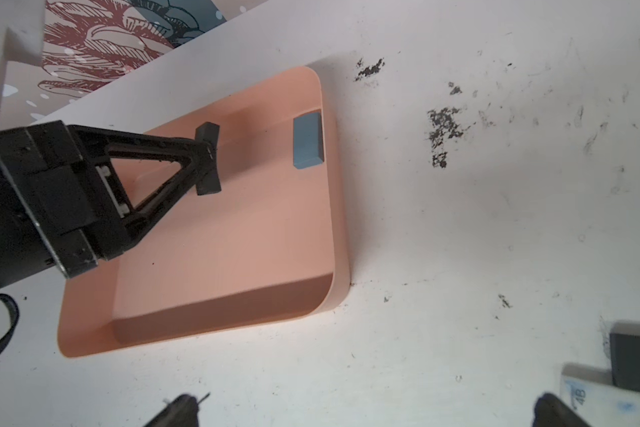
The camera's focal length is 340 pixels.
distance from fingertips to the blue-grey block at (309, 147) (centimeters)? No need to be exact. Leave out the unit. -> 22
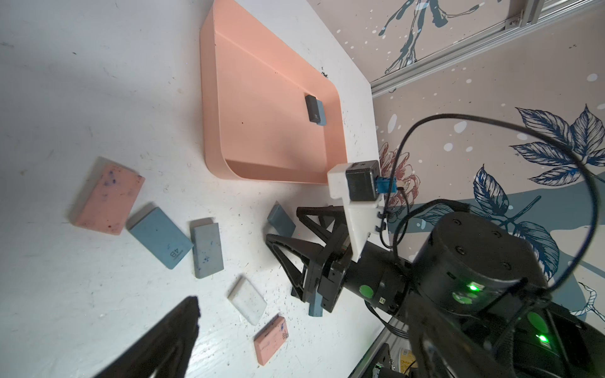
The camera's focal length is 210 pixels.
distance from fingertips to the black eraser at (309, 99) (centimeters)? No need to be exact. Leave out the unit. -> 35
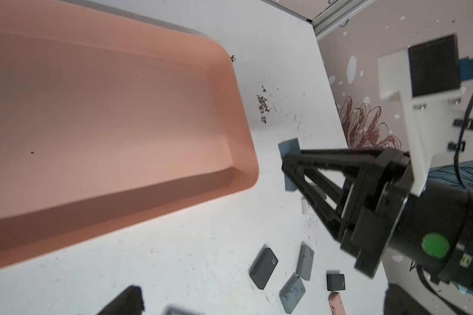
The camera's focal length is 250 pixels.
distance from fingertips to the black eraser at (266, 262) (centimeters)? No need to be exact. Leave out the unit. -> 26
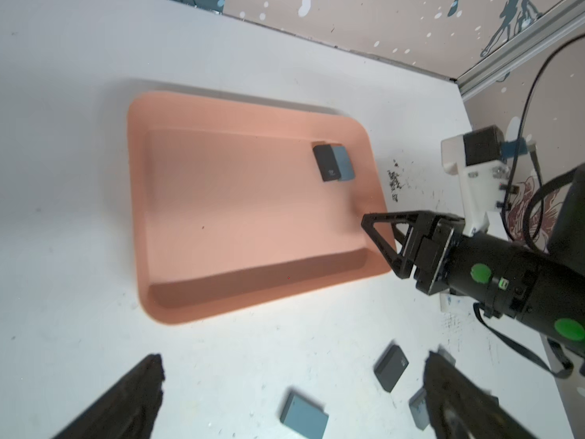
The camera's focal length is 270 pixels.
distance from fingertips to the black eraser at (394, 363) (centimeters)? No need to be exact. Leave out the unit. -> 27
